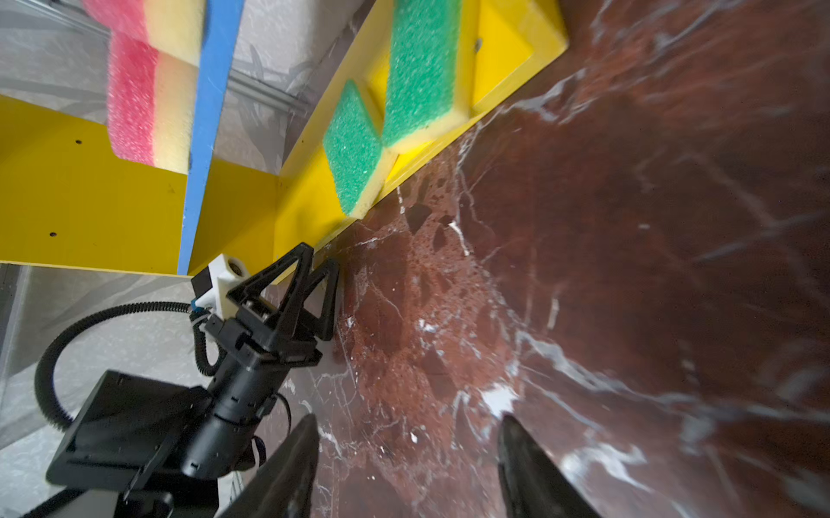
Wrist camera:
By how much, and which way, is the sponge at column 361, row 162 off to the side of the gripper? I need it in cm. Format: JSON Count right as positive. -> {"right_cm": -3.3}
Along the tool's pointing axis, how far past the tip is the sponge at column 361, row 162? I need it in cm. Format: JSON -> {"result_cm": 19.1}
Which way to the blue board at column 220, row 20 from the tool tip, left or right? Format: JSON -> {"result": "left"}
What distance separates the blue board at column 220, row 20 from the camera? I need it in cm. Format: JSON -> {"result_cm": 9.8}
